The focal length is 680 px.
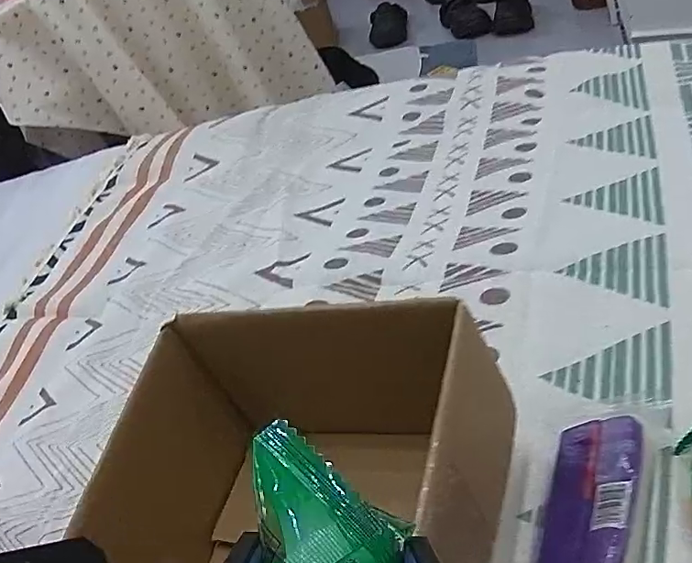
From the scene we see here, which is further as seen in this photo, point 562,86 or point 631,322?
point 562,86

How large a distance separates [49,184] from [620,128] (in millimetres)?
724

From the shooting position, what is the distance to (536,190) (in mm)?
481

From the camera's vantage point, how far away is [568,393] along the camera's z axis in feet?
1.098

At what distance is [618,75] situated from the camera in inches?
22.27

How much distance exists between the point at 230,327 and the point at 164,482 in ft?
0.264

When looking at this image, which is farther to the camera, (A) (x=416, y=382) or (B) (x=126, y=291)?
(B) (x=126, y=291)

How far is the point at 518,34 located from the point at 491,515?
1.762 m

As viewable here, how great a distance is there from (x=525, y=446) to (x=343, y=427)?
93mm

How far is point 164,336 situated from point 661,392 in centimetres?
24.6

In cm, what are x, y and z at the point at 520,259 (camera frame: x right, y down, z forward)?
(11.0, -1.6, 42.6)

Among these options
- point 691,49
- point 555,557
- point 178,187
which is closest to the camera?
point 555,557

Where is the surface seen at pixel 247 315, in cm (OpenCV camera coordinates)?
(-4.4, 1.5, 30.4)

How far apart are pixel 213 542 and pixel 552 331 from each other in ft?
0.711

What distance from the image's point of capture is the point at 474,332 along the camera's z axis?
10.28 inches

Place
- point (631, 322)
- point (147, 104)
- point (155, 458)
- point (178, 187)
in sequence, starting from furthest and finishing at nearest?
point (147, 104) > point (178, 187) > point (631, 322) > point (155, 458)

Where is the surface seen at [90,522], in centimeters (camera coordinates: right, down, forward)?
(-10.9, 9.9, 26.2)

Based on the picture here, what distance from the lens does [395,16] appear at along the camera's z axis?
2027 millimetres

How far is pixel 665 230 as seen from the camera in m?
0.402

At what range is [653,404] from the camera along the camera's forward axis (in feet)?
1.014

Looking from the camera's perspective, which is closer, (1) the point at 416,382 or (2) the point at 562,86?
(1) the point at 416,382

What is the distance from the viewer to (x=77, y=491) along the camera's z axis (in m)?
0.401

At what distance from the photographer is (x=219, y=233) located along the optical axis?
0.598 meters
